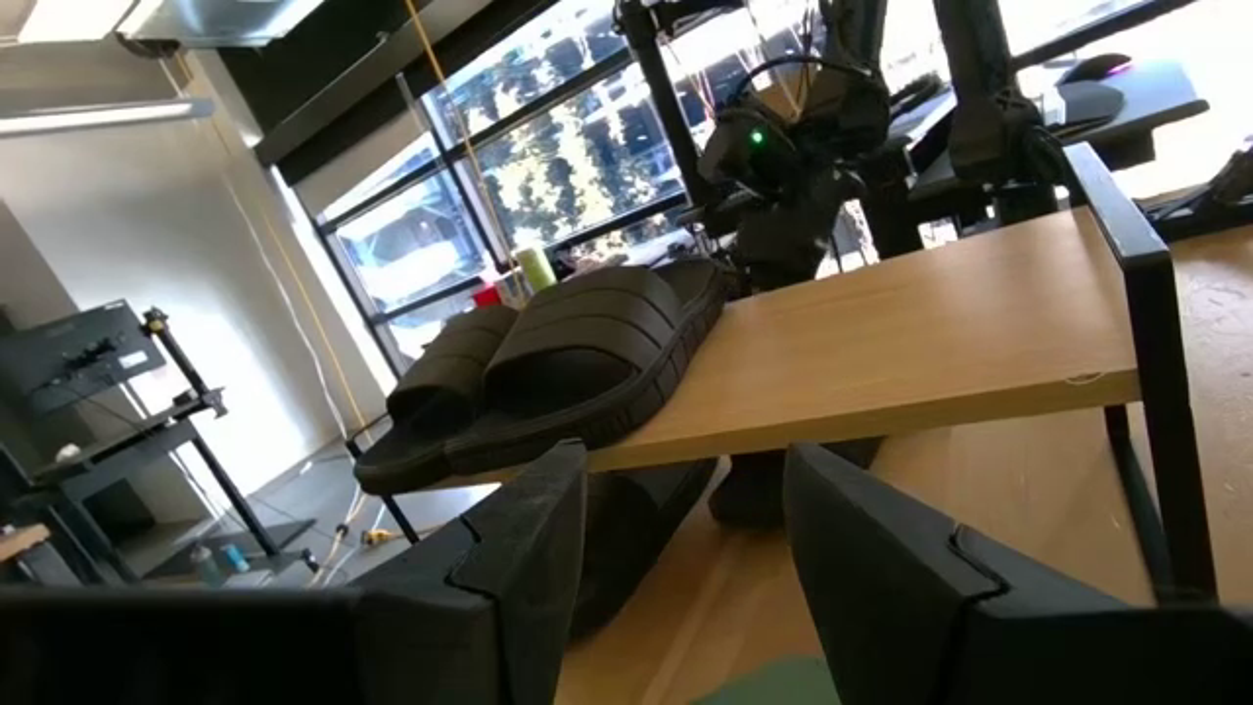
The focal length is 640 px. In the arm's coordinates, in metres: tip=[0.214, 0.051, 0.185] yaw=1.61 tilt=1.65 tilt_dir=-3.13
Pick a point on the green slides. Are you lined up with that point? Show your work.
Green slides: pixel (686, 490)
Going straight down, the gripper lands: below the picture
Gap right in the picture ≈ -0.040 m
Gap up in the picture ≈ 0.371 m
Picture right, in the arm's axes = (cos(yaw), sin(yaw)) = (cos(1.61), sin(1.61)) = (-0.039, 0.999)
Picture up, in the arm's axes = (-sin(yaw), cos(yaw)) = (-0.999, -0.039)
Move = gap right · picture right + gap up · picture up = -0.040 · (-0.039, 0.999) + 0.371 · (-0.999, -0.039) = (-0.369, -0.054) m
Goal = tip + move = (0.214, 0.051) + (-0.369, -0.054) = (-0.155, -0.003) m
Distance to move = √((-0.369)² + (-0.054)²) = 0.373 m
Lined up (within 0.02 m)? 0.373 ≥ 0.02, so no
